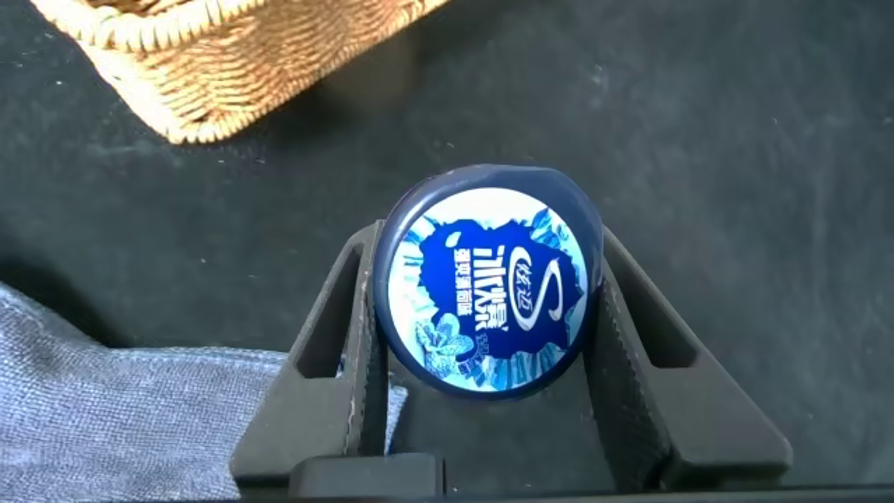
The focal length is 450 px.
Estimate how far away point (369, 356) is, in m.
0.085
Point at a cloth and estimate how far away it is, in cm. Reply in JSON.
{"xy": [126, 419], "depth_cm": 14.1}
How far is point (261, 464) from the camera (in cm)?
6.6
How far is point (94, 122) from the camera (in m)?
0.181
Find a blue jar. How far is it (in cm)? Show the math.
Pixel: (489, 263)
Edges: (480, 397), (494, 165)
Apparent size = √((494 − 480)² + (397 − 165)²) = 232 px
True size ≈ 4.7 cm
Distance from the camera = focal length × true size / apparent size = 450 × 4.7 / 232 = 9.1 cm
